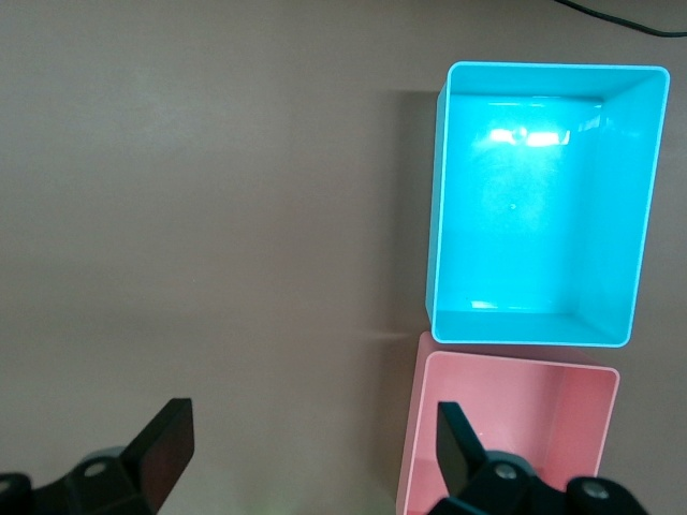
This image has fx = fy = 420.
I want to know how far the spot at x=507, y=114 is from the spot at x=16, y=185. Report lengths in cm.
63.5 cm
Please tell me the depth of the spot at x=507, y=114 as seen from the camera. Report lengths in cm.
51.8 cm
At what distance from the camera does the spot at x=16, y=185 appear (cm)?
53.2 cm
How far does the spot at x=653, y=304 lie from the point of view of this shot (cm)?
55.7 cm
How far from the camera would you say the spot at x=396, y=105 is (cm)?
50.9 cm
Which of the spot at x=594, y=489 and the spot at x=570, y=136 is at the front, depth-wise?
The spot at x=594, y=489
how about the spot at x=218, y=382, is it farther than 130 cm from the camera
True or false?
False
